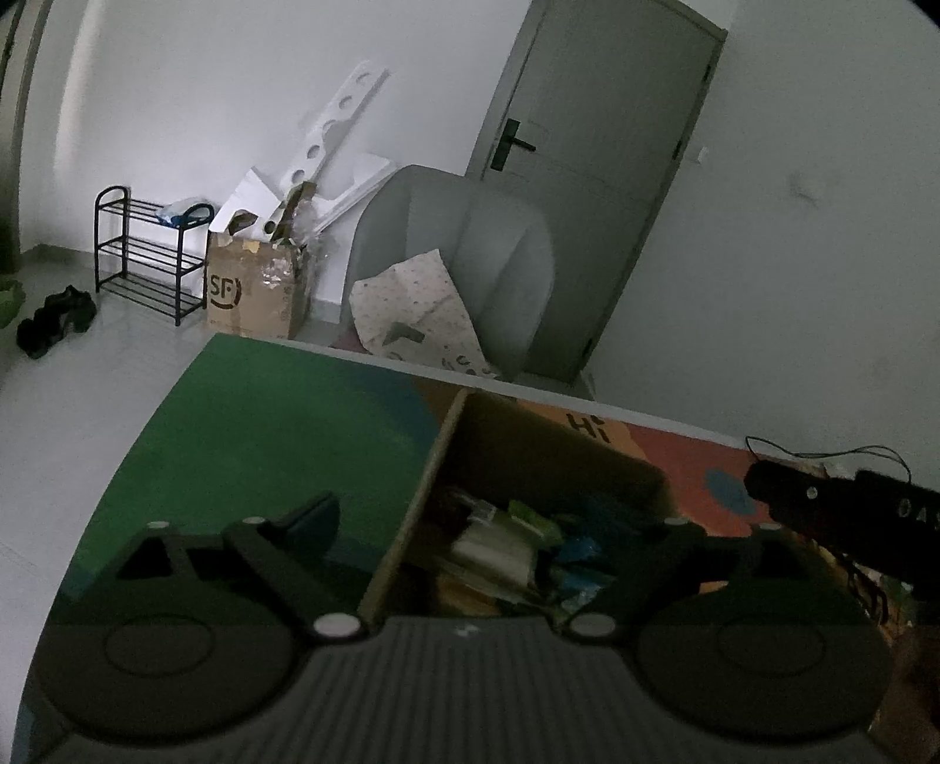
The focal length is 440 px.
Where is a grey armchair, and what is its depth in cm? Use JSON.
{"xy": [491, 237], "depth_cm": 99.3}
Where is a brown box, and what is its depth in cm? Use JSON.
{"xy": [259, 285], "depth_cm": 150.4}
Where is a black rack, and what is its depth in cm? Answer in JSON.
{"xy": [158, 295], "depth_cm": 163.6}
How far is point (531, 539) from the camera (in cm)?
26.0
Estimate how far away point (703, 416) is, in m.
1.298
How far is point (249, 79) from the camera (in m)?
1.279
